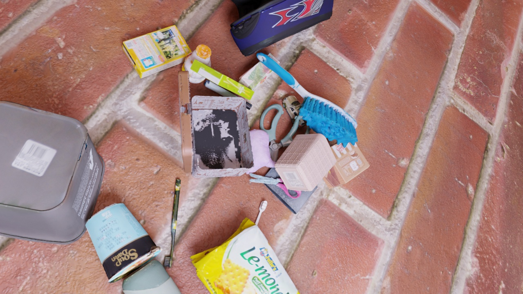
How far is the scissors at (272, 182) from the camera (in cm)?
89.4
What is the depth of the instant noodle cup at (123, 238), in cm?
70.9
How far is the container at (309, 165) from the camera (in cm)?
86.6
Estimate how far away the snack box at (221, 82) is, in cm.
85.8
